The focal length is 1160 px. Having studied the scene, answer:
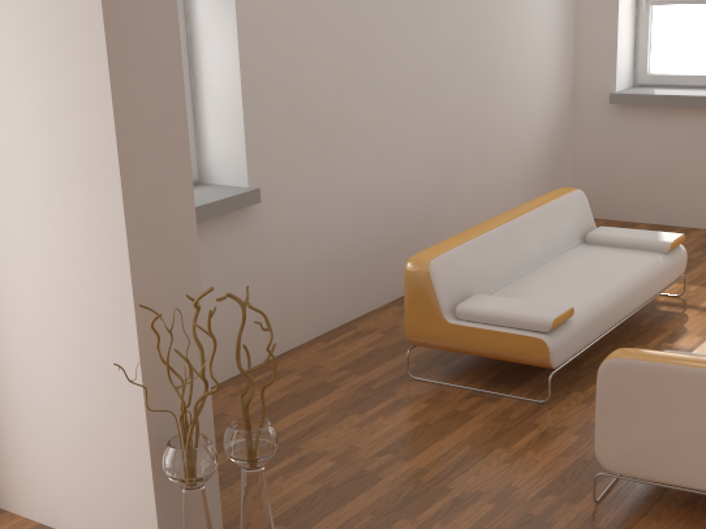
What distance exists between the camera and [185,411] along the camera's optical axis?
404 cm

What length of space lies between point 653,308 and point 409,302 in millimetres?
1901

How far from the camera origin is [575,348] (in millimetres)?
5849

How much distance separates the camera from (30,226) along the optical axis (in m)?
4.21

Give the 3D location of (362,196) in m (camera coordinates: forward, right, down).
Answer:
(7.06, 0.06, -0.41)

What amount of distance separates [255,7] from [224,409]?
2.08 m

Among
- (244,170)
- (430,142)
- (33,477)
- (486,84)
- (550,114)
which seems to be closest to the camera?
(33,477)

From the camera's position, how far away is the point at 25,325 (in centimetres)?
438

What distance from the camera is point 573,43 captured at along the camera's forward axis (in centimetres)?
920

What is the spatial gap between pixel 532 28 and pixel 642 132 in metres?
1.24

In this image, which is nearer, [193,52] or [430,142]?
[193,52]

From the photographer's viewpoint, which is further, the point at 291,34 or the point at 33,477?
the point at 291,34

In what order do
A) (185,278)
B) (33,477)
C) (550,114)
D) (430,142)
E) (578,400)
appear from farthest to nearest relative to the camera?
1. (550,114)
2. (430,142)
3. (578,400)
4. (33,477)
5. (185,278)

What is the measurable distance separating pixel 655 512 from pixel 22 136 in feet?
9.22

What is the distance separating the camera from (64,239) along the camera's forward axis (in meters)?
4.12

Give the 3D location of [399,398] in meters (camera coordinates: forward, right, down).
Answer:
(5.84, 0.23, 0.68)

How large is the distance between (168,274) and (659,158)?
19.1ft

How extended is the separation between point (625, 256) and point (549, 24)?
101 inches

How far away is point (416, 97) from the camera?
7424 millimetres

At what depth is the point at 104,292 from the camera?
4.06 m

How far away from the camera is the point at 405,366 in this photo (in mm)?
6285

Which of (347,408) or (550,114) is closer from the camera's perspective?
(347,408)

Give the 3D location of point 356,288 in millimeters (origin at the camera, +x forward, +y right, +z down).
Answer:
(7119, 19, 150)
